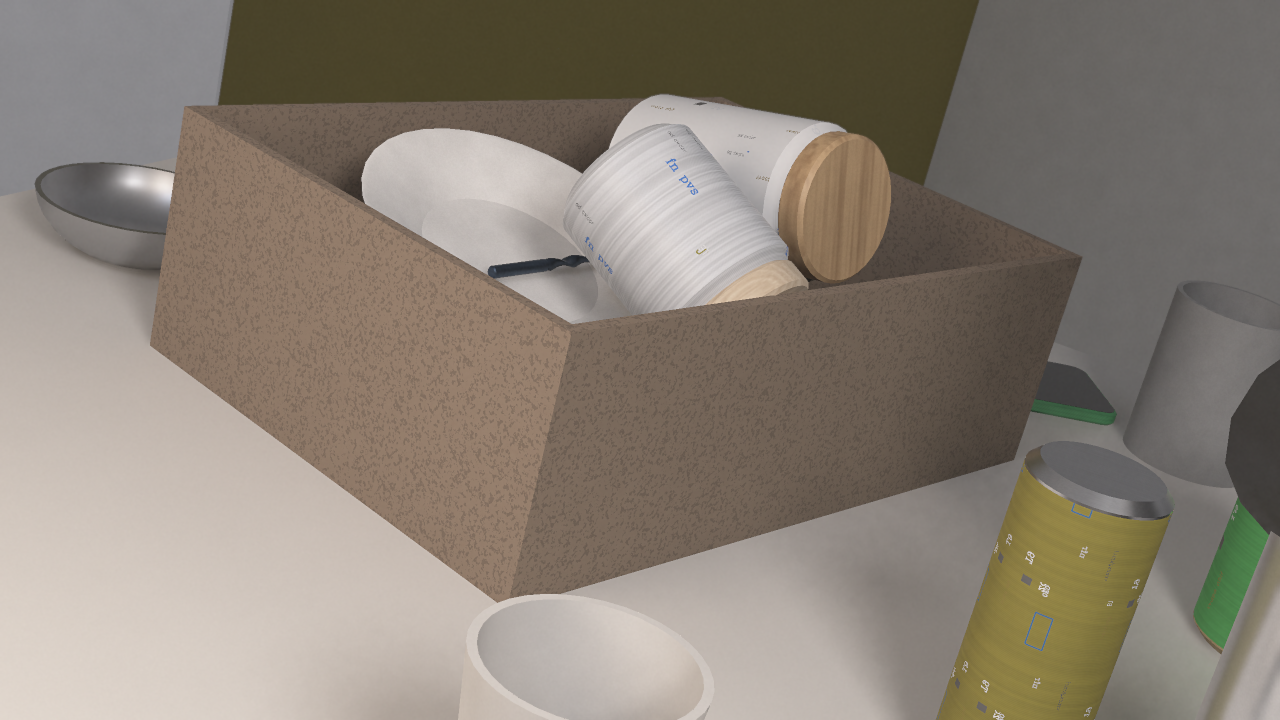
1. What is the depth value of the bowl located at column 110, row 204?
100.2 centimeters
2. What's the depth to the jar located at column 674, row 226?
77.7 centimeters
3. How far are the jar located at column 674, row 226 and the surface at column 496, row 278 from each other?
10.6 centimeters
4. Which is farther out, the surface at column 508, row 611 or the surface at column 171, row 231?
the surface at column 171, row 231
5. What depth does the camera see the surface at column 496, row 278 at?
84.2 centimeters
